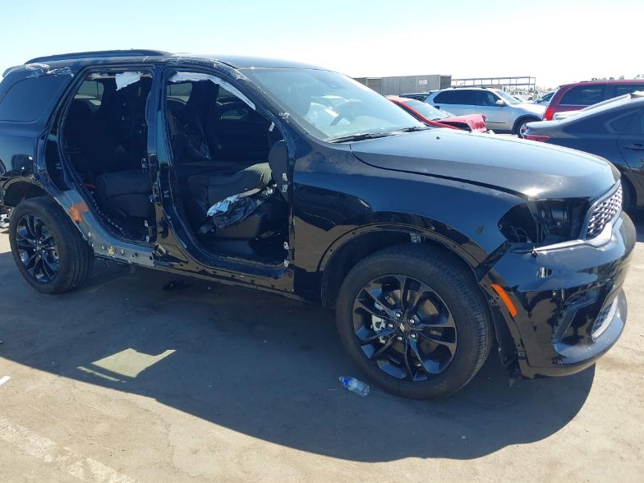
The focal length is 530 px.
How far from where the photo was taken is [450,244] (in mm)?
2792

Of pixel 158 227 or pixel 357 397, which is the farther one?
pixel 158 227

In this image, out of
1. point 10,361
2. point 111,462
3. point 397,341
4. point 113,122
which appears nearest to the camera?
point 111,462

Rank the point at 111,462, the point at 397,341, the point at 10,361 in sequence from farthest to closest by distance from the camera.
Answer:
1. the point at 10,361
2. the point at 397,341
3. the point at 111,462

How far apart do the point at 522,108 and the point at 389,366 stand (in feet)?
51.2

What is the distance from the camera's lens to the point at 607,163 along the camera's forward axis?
136 inches

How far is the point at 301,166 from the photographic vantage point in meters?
3.21

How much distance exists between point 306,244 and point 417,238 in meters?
0.69

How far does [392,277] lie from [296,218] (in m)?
0.71

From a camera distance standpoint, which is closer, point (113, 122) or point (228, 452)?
point (228, 452)

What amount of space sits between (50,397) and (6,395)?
31 cm

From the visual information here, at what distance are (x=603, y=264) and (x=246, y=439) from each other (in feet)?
6.82

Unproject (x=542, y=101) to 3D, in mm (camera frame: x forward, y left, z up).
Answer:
(22300, -9245, 5873)

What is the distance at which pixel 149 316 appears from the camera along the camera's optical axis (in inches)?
170

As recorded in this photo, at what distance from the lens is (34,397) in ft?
10.6

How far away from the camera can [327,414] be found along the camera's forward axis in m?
2.99

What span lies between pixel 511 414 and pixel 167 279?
342cm

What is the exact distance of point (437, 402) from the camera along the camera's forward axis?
3070mm

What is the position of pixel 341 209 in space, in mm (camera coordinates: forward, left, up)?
(3074, -112, 189)

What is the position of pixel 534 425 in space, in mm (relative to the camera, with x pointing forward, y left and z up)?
(2870, -1146, -996)

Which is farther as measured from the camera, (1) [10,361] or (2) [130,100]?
(2) [130,100]

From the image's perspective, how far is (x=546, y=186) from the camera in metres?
2.76

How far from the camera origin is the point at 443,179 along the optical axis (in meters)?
2.84
